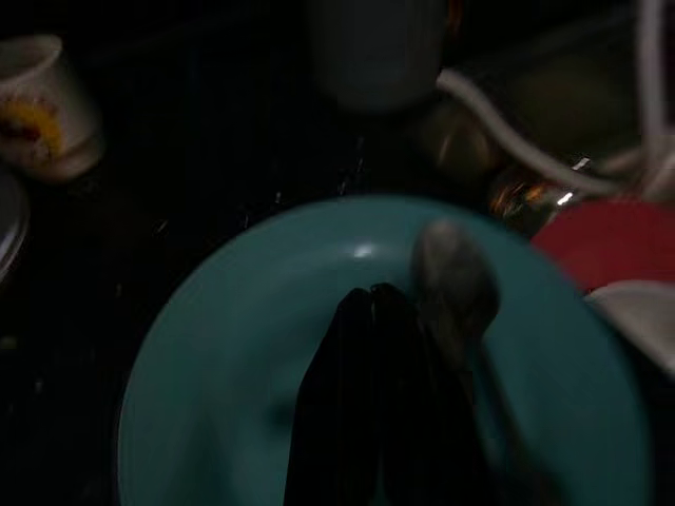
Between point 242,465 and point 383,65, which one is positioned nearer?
point 242,465

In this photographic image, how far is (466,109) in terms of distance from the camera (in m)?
0.409

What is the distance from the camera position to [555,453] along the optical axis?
0.565 ft

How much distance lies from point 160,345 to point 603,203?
17.70 inches

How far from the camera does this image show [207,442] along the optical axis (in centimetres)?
18.2

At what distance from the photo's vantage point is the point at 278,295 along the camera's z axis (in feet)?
0.755

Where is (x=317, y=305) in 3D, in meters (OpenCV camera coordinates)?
(-0.011, 0.030, 0.227)

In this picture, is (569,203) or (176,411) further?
(569,203)

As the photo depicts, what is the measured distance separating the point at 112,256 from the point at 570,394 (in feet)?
0.912

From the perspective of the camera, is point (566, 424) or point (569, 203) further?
point (569, 203)

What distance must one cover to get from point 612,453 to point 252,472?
5.69 inches

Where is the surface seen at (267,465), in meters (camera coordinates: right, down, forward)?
(-0.030, 0.091, 0.176)

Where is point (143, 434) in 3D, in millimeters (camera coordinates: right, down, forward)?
(-83, 80, 180)

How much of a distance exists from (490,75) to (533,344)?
1.053 feet

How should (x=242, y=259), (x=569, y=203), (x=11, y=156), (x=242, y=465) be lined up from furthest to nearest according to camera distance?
1. (x=569, y=203)
2. (x=11, y=156)
3. (x=242, y=259)
4. (x=242, y=465)

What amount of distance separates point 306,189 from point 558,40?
0.353 meters

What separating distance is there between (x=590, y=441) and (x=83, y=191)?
359 millimetres

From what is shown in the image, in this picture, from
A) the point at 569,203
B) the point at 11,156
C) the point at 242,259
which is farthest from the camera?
the point at 569,203

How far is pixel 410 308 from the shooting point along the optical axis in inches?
3.51

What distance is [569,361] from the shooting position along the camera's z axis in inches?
7.67

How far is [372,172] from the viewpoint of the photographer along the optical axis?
0.321m

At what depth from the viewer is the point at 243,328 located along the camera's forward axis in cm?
21.8

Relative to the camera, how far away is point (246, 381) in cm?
20.2
